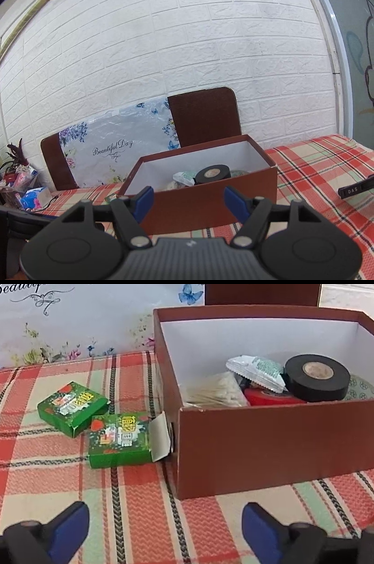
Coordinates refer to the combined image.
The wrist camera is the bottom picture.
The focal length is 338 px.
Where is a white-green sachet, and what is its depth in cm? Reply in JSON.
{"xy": [256, 370], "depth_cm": 35.4}
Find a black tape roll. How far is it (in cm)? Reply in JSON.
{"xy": [316, 377], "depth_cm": 32.9}
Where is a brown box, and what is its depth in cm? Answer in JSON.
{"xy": [303, 442], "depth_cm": 25.9}
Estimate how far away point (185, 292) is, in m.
0.466
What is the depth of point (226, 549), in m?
0.253
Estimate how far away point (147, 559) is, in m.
0.247
